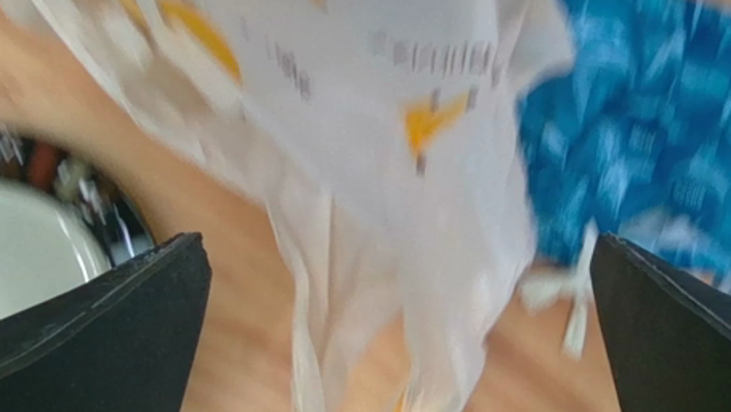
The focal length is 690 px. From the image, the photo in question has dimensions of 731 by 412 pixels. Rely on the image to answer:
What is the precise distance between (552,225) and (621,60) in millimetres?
139

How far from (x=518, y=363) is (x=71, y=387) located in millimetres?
450

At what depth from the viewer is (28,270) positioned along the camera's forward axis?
43.4 cm

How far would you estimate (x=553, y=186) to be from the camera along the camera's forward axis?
0.482m

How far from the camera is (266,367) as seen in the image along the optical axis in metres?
0.467

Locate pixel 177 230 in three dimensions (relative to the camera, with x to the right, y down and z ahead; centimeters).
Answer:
(-12.3, 1.5, 46.3)

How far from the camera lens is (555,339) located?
0.515 m

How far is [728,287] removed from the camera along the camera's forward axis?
541 mm

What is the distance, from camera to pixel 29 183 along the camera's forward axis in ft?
1.416

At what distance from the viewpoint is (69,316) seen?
10.0 centimetres

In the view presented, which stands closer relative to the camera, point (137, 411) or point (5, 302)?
point (137, 411)

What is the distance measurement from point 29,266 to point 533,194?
330 millimetres

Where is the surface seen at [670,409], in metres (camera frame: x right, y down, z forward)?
(0.047, 0.031, 0.105)

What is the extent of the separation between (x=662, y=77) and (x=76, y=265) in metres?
0.436

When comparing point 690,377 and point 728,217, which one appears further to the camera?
point 728,217

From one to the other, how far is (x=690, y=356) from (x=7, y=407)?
88 mm

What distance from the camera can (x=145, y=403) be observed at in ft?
0.387

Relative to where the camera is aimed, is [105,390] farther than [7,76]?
No

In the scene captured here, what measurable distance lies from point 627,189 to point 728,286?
5.24 inches

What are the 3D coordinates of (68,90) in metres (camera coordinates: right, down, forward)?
(-0.193, -0.076, 0.457)

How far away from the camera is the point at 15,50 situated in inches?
17.81
